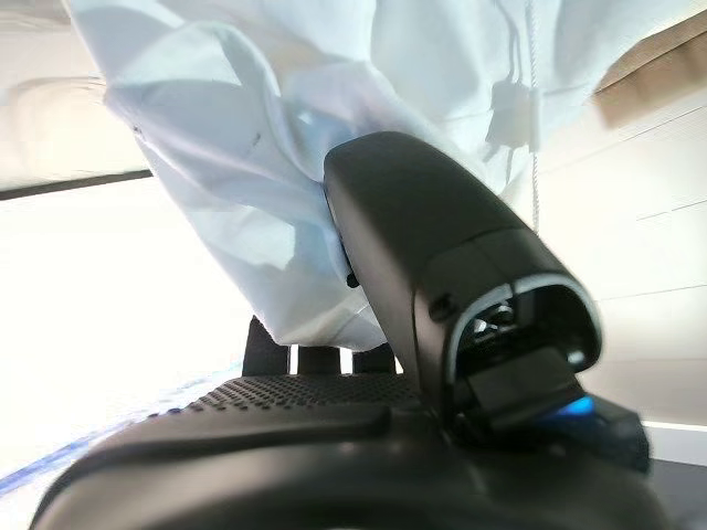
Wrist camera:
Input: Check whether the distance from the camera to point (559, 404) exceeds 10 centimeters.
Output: No.
